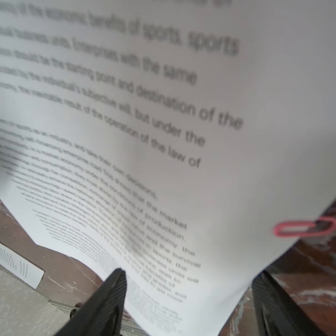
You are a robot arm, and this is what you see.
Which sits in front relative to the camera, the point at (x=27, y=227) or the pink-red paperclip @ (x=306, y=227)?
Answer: the pink-red paperclip @ (x=306, y=227)
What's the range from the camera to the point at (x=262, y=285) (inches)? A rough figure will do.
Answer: 3 in
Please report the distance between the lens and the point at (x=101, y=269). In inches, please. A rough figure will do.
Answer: 7 in
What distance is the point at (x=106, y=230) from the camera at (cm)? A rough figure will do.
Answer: 13 cm
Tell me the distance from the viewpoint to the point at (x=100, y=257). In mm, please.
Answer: 162 mm
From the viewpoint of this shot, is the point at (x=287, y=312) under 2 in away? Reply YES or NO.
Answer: NO
